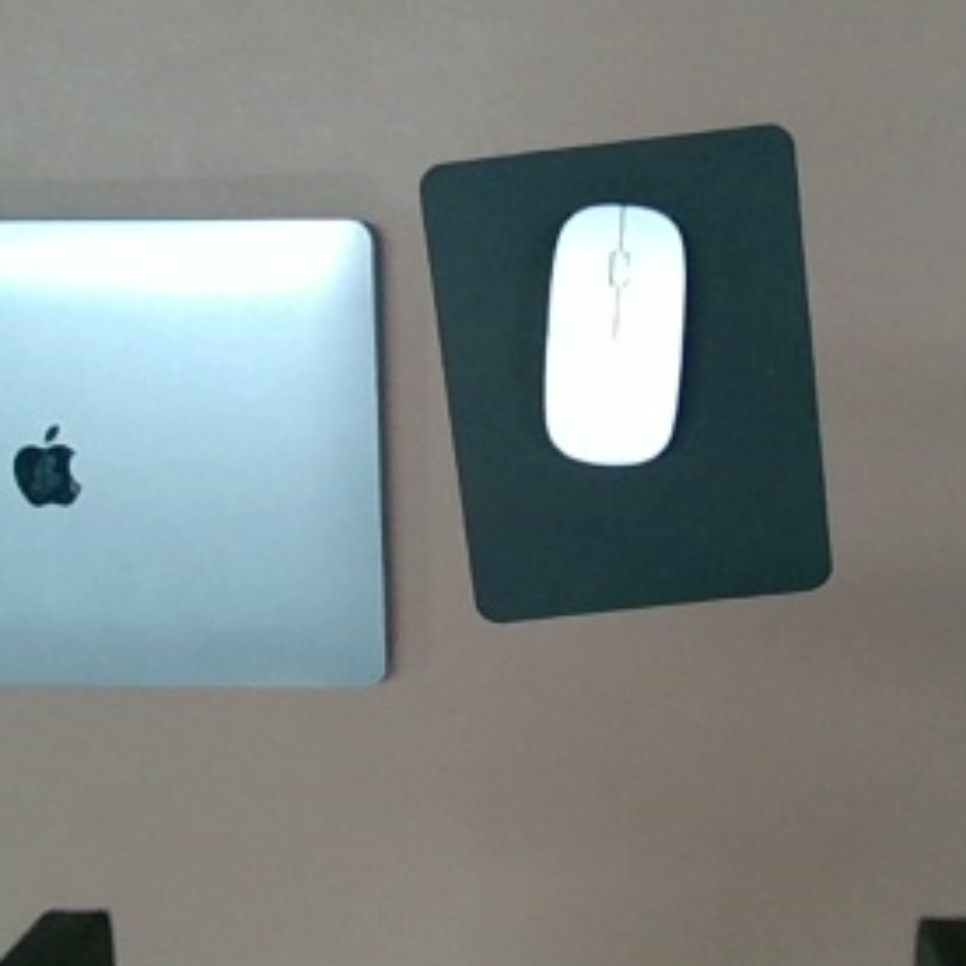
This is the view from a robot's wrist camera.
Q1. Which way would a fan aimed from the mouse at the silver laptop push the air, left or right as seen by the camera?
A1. left

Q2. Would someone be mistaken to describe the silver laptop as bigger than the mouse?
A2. no

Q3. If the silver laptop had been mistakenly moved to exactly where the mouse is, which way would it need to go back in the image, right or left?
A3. left

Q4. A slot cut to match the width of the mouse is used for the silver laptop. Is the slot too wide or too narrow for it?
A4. too narrow

